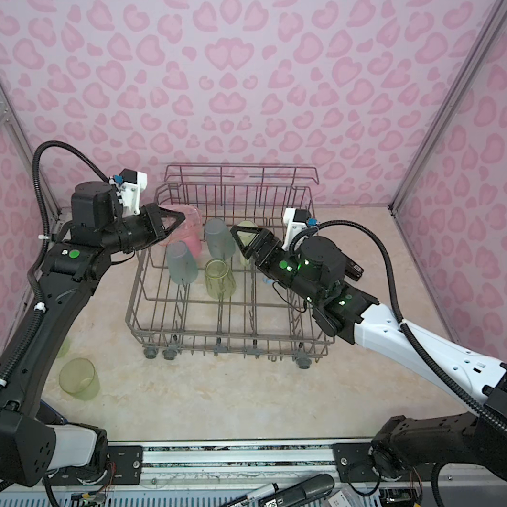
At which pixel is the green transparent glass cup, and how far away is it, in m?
(221, 285), 0.995 m
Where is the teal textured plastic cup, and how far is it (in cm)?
(221, 243), 101.1 cm
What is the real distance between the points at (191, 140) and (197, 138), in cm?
2.0
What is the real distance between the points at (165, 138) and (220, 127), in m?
0.166
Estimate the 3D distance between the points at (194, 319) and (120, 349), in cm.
20.5
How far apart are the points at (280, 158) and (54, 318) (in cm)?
85.5
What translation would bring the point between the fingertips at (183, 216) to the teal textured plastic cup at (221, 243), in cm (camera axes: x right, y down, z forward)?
8.7, 5.7, 29.3
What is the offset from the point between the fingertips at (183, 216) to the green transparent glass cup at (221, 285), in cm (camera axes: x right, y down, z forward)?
8.6, 17.3, 27.6
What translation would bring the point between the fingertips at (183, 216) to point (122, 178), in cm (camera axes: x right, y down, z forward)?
-10.9, -6.6, -5.9
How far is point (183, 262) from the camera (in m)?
0.939
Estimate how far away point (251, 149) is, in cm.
109.2
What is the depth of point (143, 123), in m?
1.025
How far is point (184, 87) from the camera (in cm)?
95.0
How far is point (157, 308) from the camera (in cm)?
95.9
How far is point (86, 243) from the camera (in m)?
0.566
